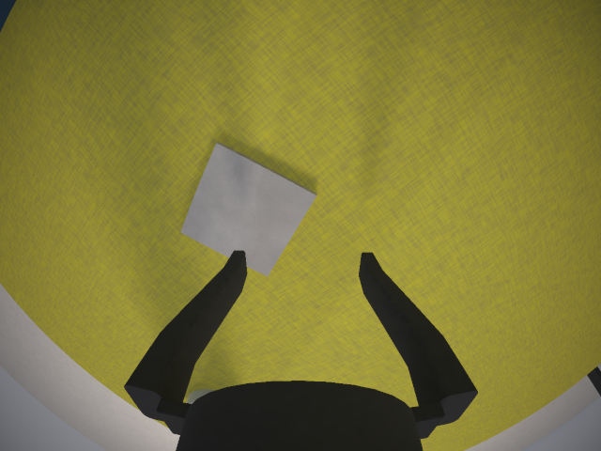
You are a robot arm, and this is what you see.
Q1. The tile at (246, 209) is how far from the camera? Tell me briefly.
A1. Estimated at 185mm.

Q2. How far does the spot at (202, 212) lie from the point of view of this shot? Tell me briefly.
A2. 187mm or so.

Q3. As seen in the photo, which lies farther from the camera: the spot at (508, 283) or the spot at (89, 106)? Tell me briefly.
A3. The spot at (508, 283).

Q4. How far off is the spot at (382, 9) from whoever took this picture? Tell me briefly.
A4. 133mm, roughly.

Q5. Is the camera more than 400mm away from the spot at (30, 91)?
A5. No.

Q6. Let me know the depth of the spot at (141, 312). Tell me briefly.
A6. The depth is 238mm.

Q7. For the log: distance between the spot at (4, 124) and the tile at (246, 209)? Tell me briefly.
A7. Somewhere around 263mm.

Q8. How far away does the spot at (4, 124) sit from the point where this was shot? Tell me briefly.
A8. It's about 162mm away.

